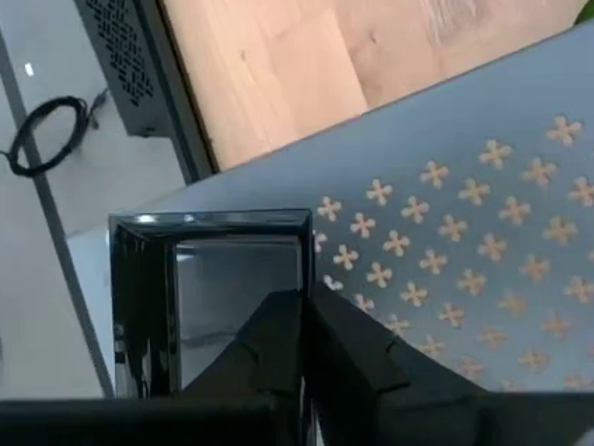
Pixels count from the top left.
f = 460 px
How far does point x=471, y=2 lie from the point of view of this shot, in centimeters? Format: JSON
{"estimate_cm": 25}
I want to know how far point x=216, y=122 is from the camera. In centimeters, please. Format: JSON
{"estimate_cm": 31}
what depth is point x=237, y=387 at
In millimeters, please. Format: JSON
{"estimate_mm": 60}
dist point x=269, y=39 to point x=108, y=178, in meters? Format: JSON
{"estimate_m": 1.25}
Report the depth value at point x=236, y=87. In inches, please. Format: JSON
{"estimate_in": 12}
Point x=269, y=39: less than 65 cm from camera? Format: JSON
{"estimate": true}
